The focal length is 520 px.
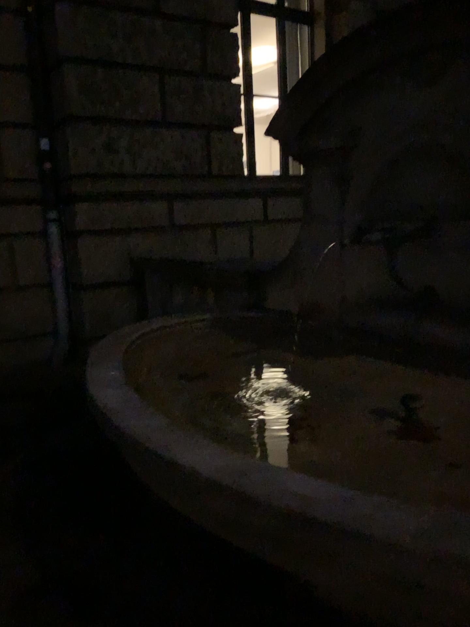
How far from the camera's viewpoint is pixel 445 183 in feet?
7.72

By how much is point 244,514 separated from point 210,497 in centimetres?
13

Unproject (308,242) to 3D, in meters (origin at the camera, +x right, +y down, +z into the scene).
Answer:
(0.43, -0.37, 2.99)

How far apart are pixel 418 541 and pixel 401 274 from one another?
173cm

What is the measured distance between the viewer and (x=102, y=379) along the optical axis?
2047 millimetres

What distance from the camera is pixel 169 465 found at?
153 cm

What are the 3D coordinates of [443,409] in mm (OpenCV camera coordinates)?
(1016, 497, 2541)

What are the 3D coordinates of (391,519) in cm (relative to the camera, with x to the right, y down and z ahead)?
(33, 45, 110)

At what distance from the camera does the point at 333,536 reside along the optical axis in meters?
1.16

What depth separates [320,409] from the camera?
305 cm

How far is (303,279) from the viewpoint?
3082 mm

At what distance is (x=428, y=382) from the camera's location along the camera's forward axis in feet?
8.35

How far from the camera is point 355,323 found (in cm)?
279

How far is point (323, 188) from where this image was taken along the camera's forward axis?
2.82 m

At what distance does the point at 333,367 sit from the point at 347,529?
1.87m

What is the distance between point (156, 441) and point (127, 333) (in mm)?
1462

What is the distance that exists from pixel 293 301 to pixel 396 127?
45.3 inches
